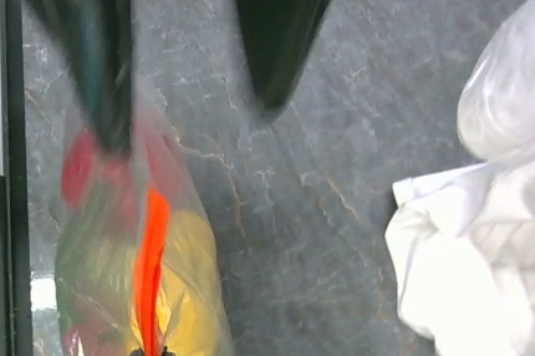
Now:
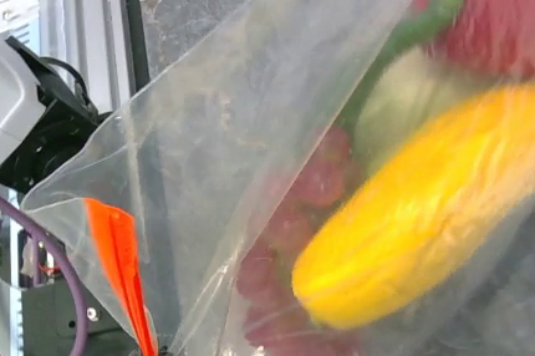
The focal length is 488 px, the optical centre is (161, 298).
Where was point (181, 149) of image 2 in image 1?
[44, 77]
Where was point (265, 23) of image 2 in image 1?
out of view
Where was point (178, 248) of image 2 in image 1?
[32, 167]
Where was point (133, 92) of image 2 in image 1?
[2, 9]
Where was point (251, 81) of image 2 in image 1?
hidden
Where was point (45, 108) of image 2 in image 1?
moved
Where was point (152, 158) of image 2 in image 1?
[15, 79]
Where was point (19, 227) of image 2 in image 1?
out of view
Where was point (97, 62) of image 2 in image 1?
out of view
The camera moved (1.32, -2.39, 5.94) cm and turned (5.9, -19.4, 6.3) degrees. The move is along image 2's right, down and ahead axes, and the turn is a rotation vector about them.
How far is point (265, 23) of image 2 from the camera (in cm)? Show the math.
Same point in image 1: out of view, so can't triangulate
Depth ~ 41.6 cm
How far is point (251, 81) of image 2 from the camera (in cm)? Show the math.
Same point in image 1: hidden, so can't triangulate
Depth ~ 40.6 cm
